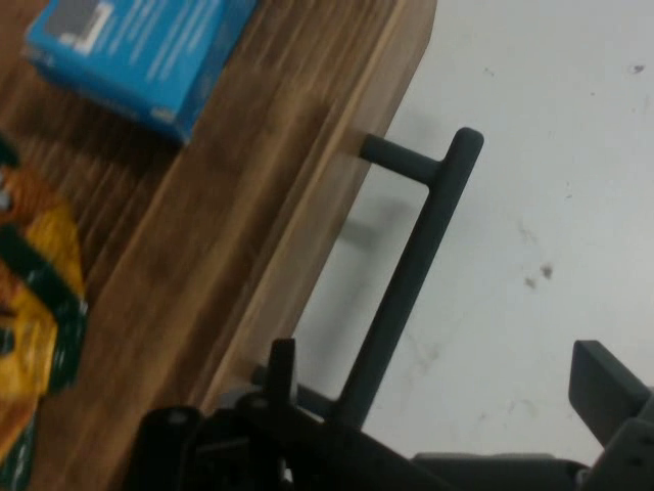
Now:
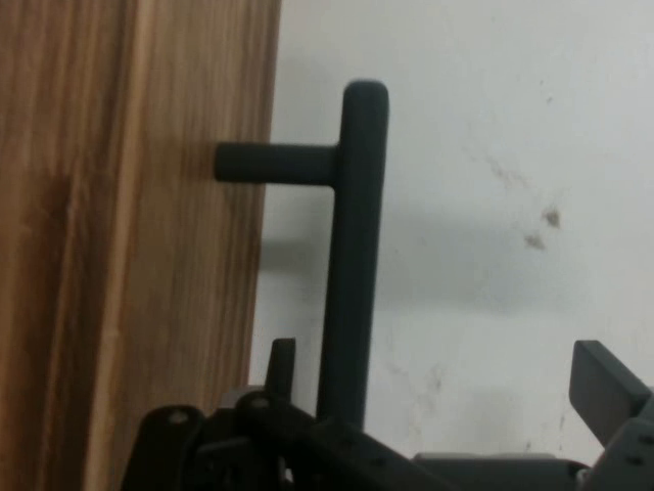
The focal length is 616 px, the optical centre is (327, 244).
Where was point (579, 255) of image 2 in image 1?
[558, 302]
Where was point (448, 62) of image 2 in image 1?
[511, 150]
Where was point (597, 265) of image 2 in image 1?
[567, 312]
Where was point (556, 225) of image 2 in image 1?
[548, 277]
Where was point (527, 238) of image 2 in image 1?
[527, 279]
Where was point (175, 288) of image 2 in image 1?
[326, 202]
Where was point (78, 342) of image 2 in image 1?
[299, 192]
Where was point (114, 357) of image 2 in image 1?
[306, 212]
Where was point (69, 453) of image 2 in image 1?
[274, 248]
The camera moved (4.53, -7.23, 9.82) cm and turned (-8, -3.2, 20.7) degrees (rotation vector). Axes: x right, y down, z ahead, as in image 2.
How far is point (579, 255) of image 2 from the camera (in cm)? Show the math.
Match in image 1: (558, 302)
Lens distortion: small
Without the rotation = (558, 302) rotated by (8, 3.2, -20.7) degrees = (589, 124)
Disparity in y = 124 - 255 = -131 px
Pixels from centre = 124 - 244 = -120 px
Depth = (focal length * move down - pixels from centre * move ahead) / disparity = (616 * (-7.23) - (-120) * 9.82) / (-131) = (-4453.68 - (-1178.4)) / (-131) = -3275.28 / (-131) = 25.0 cm
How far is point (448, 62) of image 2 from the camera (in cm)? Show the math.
Match in image 1: (511, 150)
Lens distortion: small
Without the rotation = (511, 150) rotated by (8, 3.2, -20.7) degrees = (493, -11)
Disparity in y = -11 - 62 = -73 px
Pixels from centre = -11 - 244 = -255 px
Depth = (focal length * move down - pixels from centre * move ahead) / disparity = (616 * (-7.23) - (-255) * 9.82) / (-73) = (-4453.68 - (-2504.1)) / (-73) = -1949.58 / (-73) = 26.7 cm
